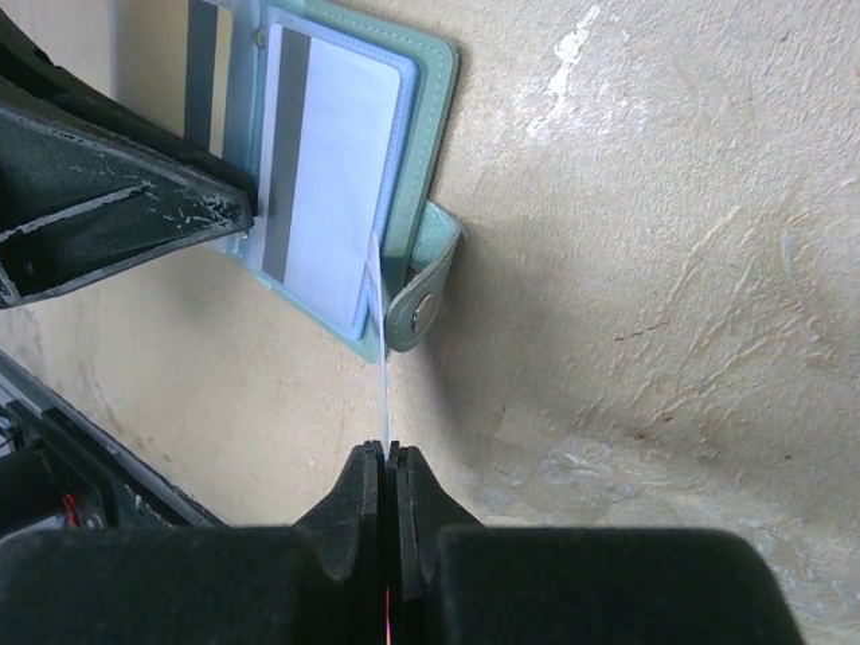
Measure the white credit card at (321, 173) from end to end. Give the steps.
Actual span ≈ 8.9 cm
Opposite edges: (299, 302), (345, 36)
Span in the image = √((345 − 299)² + (302 − 36)²) = 270 px
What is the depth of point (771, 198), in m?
0.117
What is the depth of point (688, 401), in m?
0.140
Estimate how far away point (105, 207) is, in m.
0.194
